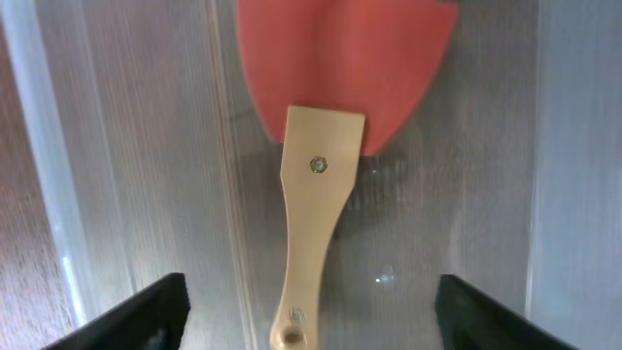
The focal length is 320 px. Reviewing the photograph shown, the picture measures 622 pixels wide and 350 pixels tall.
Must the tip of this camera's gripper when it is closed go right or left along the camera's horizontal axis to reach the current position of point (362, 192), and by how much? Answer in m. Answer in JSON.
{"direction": "right", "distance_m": 0.030}

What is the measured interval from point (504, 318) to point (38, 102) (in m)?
0.220

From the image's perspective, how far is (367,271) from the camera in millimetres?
181

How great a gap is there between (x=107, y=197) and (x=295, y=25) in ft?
0.447

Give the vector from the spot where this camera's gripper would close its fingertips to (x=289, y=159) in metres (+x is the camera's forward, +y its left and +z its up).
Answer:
(0.046, 0.008, 0.041)

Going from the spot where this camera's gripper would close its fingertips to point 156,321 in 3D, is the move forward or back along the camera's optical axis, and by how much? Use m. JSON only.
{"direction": "back", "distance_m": 0.018}

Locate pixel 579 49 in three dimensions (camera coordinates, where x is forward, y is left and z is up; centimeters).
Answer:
(15.9, -13.9, 6.4)

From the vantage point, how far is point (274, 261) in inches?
7.06

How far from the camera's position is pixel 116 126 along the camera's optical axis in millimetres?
167

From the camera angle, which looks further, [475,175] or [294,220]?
[475,175]

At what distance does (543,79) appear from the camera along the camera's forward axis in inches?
6.33

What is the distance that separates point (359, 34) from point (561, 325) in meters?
0.204

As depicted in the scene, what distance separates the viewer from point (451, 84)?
6.58 inches

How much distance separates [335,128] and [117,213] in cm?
13.1

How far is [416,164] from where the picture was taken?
0.173 m

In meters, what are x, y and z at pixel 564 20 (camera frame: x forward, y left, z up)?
(0.157, -0.128, 0.077)

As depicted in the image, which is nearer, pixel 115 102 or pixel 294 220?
pixel 294 220

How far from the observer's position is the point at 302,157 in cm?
14.1

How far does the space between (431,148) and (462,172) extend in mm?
23

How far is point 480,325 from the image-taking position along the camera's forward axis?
0.070 metres

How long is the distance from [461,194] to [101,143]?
19.9 cm

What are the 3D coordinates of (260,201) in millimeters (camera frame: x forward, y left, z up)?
(174, 26, -15)

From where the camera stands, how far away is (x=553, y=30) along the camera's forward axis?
6.18 inches

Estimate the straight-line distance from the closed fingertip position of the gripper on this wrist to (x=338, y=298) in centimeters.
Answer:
9.8
